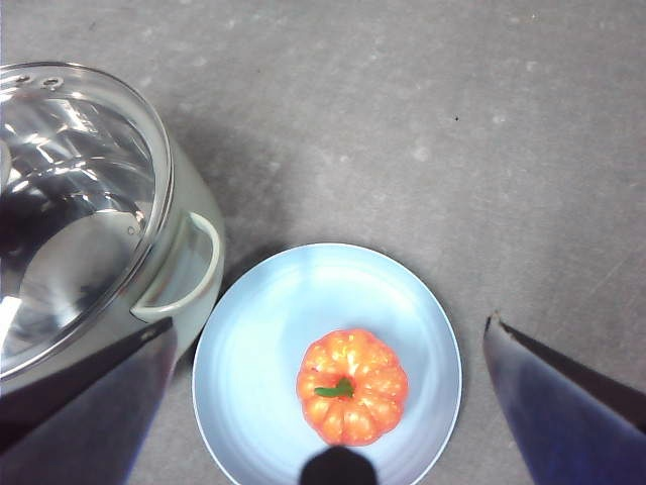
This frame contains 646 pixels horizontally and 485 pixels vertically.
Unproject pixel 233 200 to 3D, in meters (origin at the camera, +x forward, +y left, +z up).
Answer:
(0.436, 0.094, 0.039)

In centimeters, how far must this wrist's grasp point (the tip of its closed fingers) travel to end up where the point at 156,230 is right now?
17.5

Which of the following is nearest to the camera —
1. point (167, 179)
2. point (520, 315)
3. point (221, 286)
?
point (167, 179)

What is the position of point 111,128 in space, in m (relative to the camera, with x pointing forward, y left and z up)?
(0.342, 0.164, 0.084)

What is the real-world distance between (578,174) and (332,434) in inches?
12.53

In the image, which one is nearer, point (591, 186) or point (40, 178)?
point (40, 178)

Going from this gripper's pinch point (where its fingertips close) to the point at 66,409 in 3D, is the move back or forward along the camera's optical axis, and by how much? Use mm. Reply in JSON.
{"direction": "back", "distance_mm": 52}

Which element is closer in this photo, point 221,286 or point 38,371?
point 38,371

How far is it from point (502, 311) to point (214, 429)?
241 millimetres

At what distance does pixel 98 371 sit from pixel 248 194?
35.4 cm

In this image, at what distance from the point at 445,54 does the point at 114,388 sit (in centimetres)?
49.6

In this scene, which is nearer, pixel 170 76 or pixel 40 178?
pixel 40 178

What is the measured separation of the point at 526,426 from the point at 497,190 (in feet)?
1.117

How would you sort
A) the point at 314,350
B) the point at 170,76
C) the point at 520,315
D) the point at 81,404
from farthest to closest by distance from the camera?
the point at 170,76, the point at 520,315, the point at 314,350, the point at 81,404

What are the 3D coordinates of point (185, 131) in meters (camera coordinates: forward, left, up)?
(0.477, 0.153, 0.114)

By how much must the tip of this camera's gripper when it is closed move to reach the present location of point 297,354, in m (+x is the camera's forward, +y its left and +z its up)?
(0.234, 0.027, -0.065)

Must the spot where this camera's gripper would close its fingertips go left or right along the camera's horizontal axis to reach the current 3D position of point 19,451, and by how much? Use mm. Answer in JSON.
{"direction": "left", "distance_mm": 49}

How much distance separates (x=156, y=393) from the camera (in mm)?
115

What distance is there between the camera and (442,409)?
0.330m

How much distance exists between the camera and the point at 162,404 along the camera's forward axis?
0.360m

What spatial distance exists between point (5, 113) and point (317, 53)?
1.019 ft

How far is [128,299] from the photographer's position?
0.263m

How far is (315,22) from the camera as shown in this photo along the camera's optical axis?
53.6 centimetres

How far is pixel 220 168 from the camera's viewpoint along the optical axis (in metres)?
0.454

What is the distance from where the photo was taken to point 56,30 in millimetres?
565

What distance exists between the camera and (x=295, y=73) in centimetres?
50.3

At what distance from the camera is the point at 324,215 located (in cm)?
42.2
